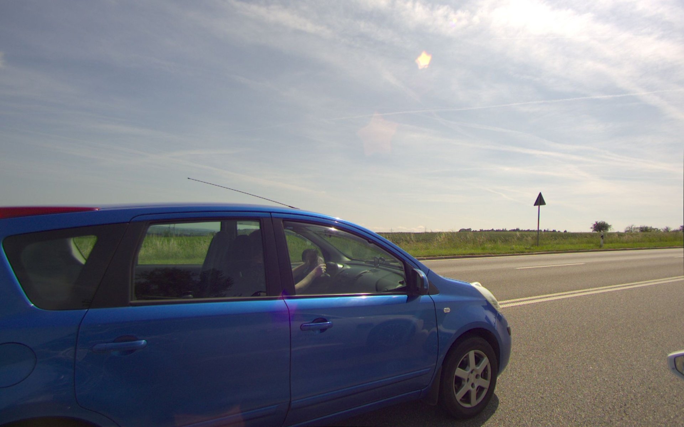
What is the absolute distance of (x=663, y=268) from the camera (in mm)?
11488

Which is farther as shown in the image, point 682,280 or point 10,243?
point 682,280

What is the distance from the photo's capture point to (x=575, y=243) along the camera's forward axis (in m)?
20.8

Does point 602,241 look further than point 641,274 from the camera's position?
Yes

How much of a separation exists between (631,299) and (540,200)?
556 inches

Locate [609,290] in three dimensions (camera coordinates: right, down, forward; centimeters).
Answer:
(574, 154, 760)

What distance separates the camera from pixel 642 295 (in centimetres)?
712

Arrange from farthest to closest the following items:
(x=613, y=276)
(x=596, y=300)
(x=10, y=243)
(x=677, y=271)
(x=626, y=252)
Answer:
(x=626, y=252) → (x=677, y=271) → (x=613, y=276) → (x=596, y=300) → (x=10, y=243)

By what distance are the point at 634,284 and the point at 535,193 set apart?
12.6 m

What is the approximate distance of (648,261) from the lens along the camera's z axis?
13593 mm

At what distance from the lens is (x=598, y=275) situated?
9811 millimetres

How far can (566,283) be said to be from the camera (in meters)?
8.44

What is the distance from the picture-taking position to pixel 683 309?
19.7 feet

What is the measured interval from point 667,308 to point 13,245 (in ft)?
28.0

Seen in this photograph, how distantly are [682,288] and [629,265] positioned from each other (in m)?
4.71

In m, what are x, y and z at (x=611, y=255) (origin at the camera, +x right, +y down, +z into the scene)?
(11.88, 1.69, 15.60)

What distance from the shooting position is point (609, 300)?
6.58 metres

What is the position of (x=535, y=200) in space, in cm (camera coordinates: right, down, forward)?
(1084, -84, 1993)

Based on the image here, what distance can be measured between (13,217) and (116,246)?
41cm

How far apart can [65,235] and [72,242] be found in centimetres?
5

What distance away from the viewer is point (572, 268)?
36.5 ft

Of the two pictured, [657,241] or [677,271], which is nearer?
[677,271]

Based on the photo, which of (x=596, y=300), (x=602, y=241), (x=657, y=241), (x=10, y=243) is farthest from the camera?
(x=657, y=241)
